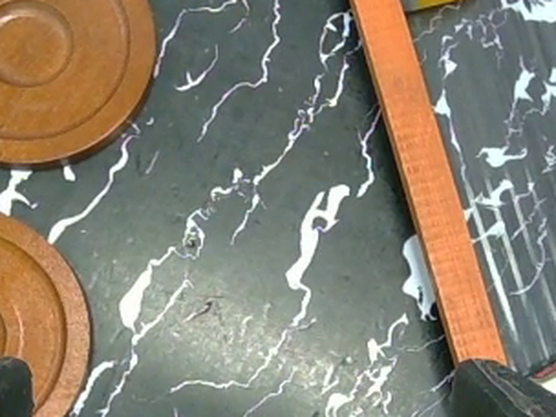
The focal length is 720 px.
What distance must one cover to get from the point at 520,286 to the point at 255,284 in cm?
12.0

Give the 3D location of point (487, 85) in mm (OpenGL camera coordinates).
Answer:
(99, 57, -346)

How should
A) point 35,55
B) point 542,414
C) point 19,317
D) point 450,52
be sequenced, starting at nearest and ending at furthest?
point 542,414 < point 19,317 < point 35,55 < point 450,52

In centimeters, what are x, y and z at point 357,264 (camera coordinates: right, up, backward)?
(3.5, -2.5, -32.0)

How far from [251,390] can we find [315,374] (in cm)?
2.9

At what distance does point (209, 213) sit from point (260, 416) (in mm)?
91

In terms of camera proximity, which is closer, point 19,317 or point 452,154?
point 19,317

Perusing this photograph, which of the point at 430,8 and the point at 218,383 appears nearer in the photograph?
the point at 218,383

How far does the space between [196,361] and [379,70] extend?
0.147 metres

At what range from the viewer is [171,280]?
310 millimetres

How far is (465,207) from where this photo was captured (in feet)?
1.086

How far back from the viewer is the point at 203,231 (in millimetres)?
316

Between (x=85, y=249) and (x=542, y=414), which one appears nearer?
(x=542, y=414)

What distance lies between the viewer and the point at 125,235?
312mm

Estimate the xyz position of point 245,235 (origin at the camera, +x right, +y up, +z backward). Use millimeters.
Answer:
(-14, -12, -318)

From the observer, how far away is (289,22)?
34.3 centimetres

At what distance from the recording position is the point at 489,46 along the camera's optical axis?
0.351 m

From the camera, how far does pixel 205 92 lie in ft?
1.087

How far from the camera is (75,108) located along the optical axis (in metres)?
0.314

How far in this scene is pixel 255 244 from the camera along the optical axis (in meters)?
0.317

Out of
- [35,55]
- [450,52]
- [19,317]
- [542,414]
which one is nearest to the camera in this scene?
[542,414]

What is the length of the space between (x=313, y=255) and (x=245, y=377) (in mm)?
61

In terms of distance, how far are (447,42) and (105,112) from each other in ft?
0.530
